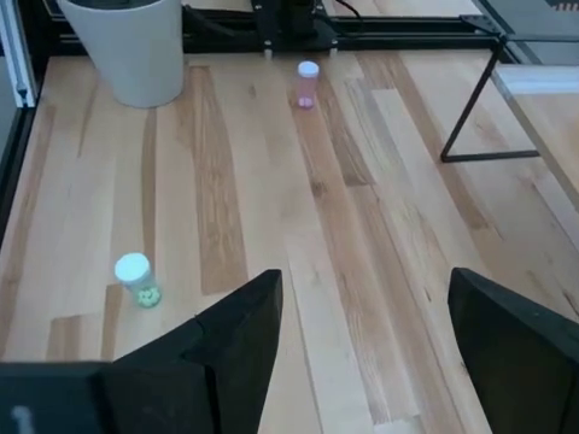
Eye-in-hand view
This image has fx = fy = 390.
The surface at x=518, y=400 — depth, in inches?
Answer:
2.7 inches
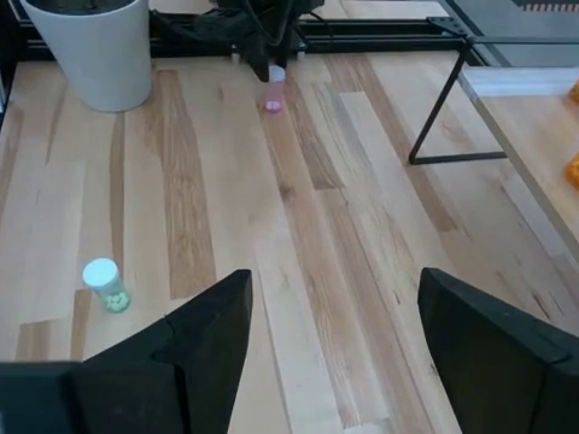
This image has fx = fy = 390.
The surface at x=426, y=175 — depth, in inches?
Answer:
20.4 inches
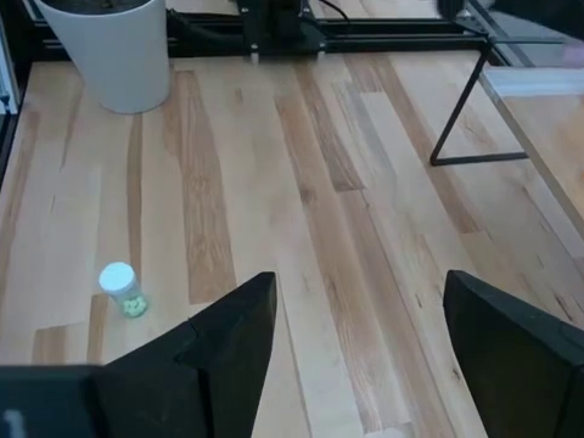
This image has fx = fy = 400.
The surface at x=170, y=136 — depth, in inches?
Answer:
20.2 inches
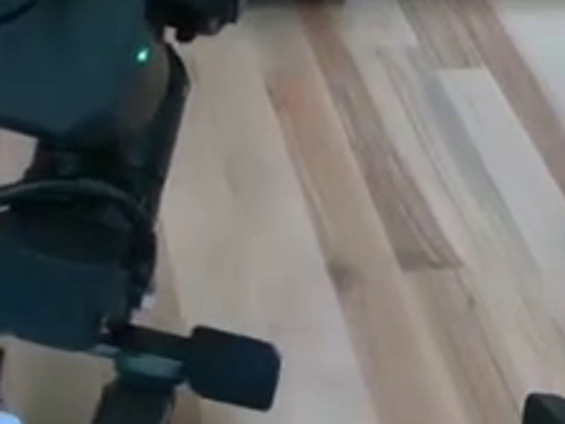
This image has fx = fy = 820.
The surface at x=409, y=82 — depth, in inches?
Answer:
23.7 inches
